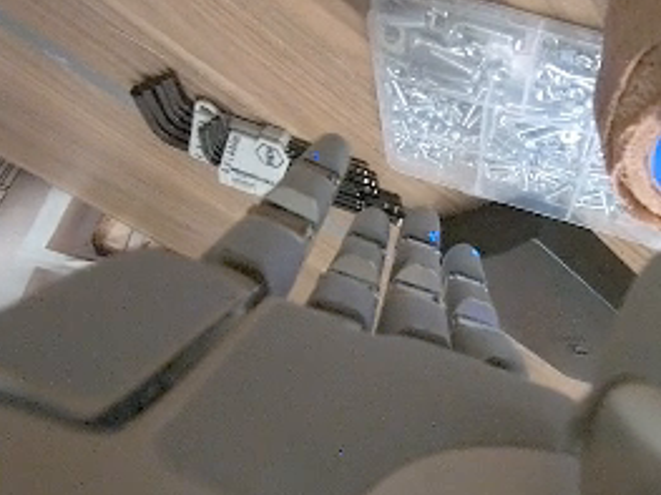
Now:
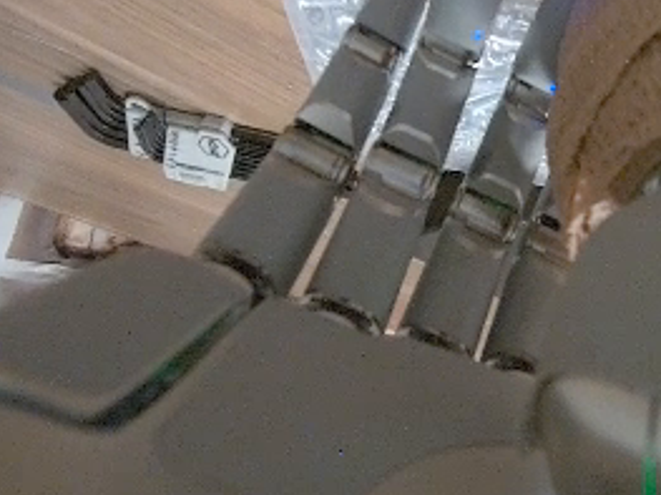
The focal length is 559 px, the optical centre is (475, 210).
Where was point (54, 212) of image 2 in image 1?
[98, 210]
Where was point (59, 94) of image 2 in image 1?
[135, 90]
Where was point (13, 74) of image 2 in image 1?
[97, 68]
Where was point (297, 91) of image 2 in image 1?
[358, 109]
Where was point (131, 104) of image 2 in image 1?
[200, 107]
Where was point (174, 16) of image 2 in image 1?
[259, 25]
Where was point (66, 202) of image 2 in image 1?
[112, 200]
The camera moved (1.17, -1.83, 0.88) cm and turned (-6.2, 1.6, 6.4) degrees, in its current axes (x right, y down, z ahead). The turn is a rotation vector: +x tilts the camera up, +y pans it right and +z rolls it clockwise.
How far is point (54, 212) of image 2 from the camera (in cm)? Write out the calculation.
Match in image 1: (98, 210)
Lens distortion: small
With the camera's turn undone = (98, 210) rotated by (6.2, -1.6, -6.4) degrees = (73, 193)
Parallax in x = 73 − 54 = 19 px
Pixels from centre = 73 − 475 = -402 px
Depth = (focal length × move right − pixels from centre × move ahead) / parallax = (559 × 1.17 − (-402) × 0.88) / 19 = (654.03 − (-353.76)) / 19 = 1007.79 / 19 = 53.0 cm
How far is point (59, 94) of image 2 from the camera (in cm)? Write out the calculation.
Match in image 1: (135, 90)
Lens distortion: small, but non-square pixels can throw off triangulation
Depth by eye ≈ 30.9 cm
